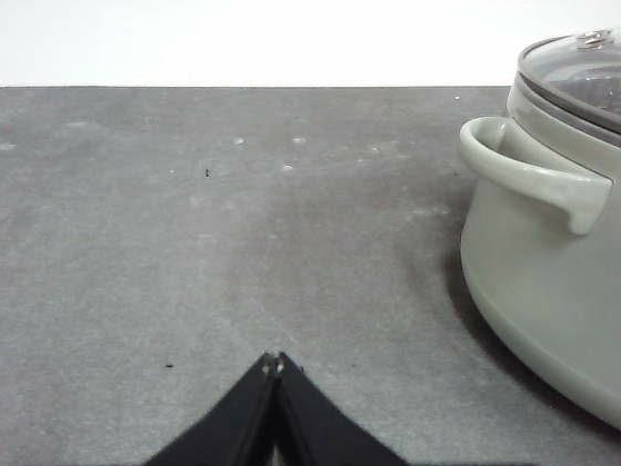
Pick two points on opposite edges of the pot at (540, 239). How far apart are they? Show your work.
True size ≈ 17.6 cm
Edges: (540, 42), (540, 375)
Apparent size = 375 - 42 = 333 px
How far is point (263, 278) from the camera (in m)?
0.341
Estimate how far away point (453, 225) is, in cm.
40.2
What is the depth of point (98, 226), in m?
0.393
